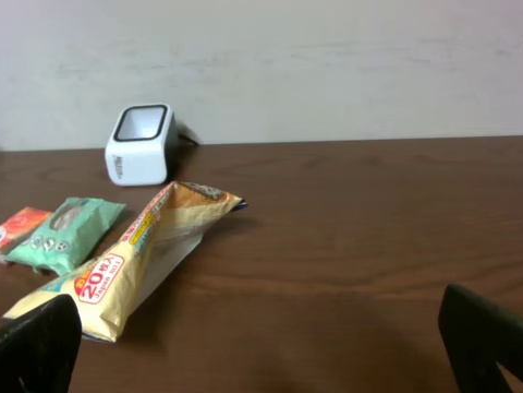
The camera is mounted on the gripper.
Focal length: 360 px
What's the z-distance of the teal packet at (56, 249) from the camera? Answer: 356mm, roughly.
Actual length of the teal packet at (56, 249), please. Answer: Estimated 102mm.
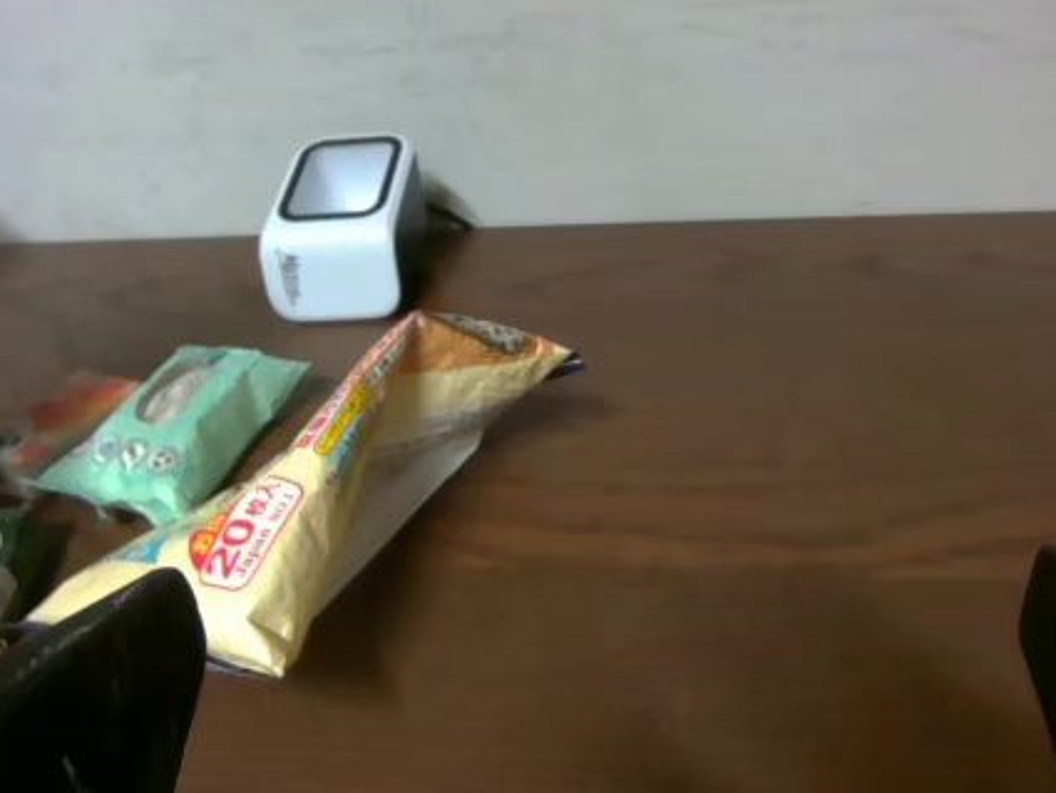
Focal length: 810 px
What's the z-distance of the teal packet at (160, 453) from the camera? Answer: 360mm, roughly.
